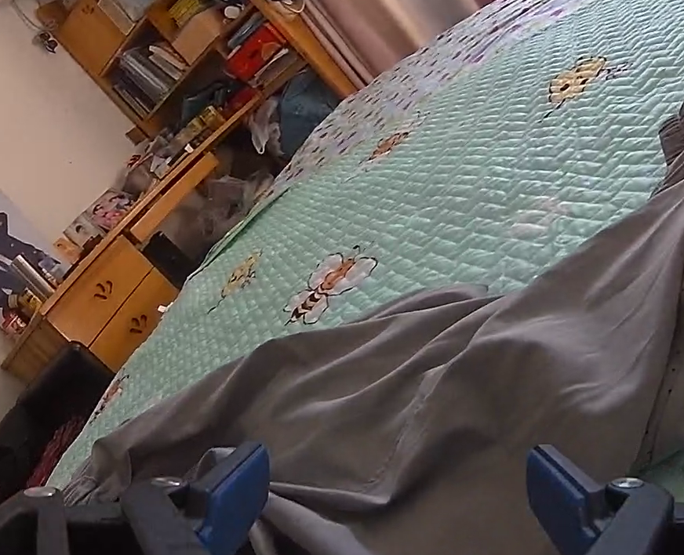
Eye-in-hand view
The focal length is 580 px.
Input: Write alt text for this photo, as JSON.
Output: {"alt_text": "A grey garment lies on a green quilted bed cover between two blue gripper fingertips, with a cluttered wooden desk and shelves behind."}
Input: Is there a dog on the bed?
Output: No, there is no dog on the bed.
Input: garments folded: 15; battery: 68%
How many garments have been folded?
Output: 15 garments have been folded.
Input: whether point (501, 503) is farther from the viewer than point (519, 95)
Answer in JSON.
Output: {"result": false}
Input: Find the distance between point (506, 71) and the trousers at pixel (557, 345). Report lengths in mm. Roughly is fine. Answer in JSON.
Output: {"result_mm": 666}
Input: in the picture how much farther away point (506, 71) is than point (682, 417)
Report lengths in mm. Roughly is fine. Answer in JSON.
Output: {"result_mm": 608}
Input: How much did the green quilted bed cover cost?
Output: I can't tell what the bed cover cost from a photo.
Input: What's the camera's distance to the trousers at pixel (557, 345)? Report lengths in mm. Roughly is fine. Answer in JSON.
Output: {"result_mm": 203}
